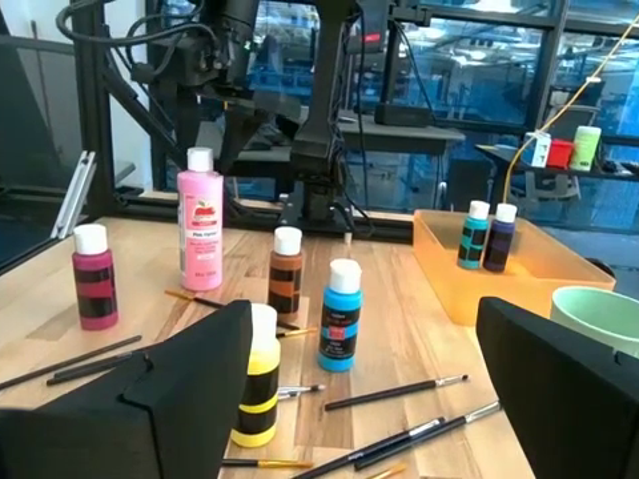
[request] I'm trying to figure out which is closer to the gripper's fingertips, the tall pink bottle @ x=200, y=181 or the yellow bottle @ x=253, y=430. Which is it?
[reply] the yellow bottle
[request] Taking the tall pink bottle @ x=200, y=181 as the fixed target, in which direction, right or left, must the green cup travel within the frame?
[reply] left
